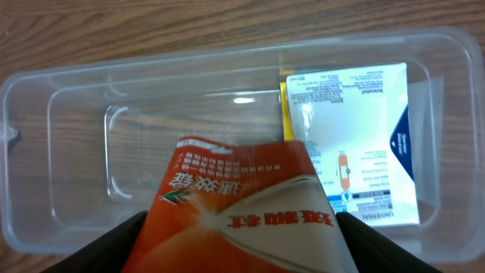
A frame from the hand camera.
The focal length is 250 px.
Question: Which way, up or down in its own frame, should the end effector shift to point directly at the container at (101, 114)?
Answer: Shift down.

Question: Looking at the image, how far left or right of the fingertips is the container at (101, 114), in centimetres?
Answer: Just about 16.1 cm to the left.

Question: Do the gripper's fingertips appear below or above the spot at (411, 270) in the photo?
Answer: The gripper's fingertips appear above the spot at (411, 270) in the photo.

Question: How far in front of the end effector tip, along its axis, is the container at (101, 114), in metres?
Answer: Roughly 0.194 m ahead of the tips.

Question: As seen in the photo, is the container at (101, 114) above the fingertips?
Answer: Yes.

